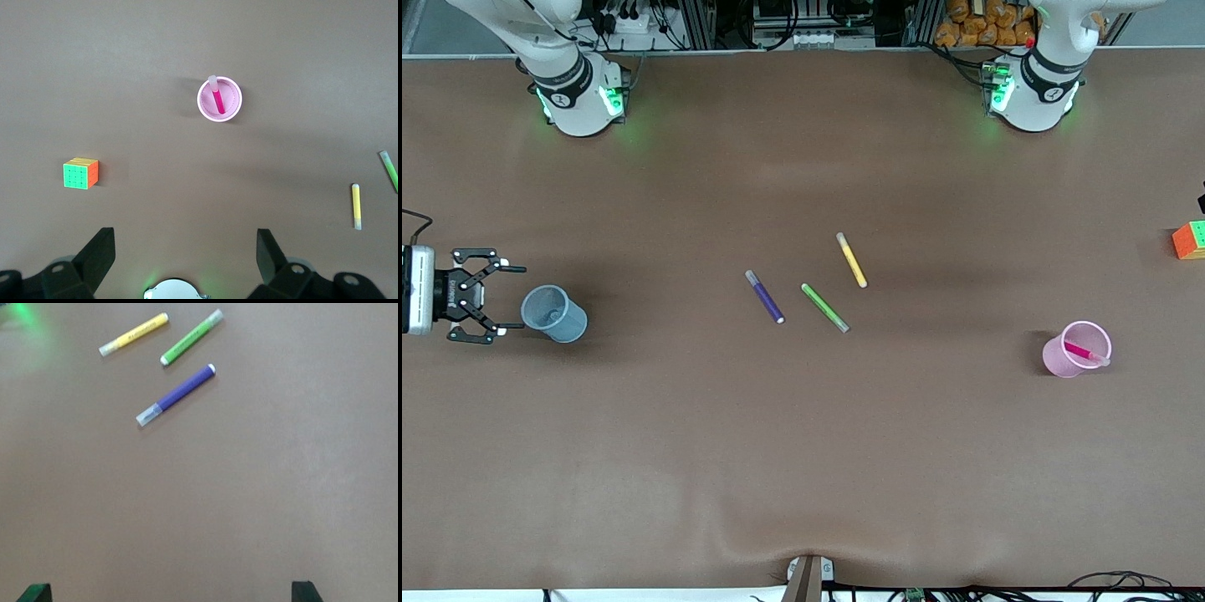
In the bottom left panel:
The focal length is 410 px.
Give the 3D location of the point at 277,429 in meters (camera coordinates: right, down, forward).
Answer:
(0.093, -0.027, 0.481)

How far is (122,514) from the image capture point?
475 millimetres

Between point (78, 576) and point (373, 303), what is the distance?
528mm

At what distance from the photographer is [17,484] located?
566 mm

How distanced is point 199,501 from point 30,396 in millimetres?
411

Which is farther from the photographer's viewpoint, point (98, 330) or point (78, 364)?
point (98, 330)

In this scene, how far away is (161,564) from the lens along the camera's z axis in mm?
419

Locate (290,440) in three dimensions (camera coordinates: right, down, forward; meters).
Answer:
(0.105, -0.015, 0.465)

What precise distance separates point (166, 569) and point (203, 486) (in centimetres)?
10.1

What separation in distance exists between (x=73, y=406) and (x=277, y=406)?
326 millimetres

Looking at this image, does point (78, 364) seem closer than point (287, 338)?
No

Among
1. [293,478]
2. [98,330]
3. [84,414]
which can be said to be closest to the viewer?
[293,478]

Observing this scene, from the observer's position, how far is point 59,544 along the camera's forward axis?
47.6 centimetres

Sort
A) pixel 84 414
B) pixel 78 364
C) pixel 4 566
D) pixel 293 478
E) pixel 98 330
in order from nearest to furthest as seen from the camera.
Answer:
1. pixel 293 478
2. pixel 4 566
3. pixel 84 414
4. pixel 78 364
5. pixel 98 330

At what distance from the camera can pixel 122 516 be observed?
0.473 meters

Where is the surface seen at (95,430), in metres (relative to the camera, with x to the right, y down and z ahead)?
(-0.149, -0.032, 0.585)

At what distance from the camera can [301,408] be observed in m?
0.489

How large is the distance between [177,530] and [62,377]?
40.0cm

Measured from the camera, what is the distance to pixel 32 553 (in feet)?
1.581

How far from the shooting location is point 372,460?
0.416m

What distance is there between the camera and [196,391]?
1.864 ft

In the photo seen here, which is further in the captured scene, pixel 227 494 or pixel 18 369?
pixel 18 369

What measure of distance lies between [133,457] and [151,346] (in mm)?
236
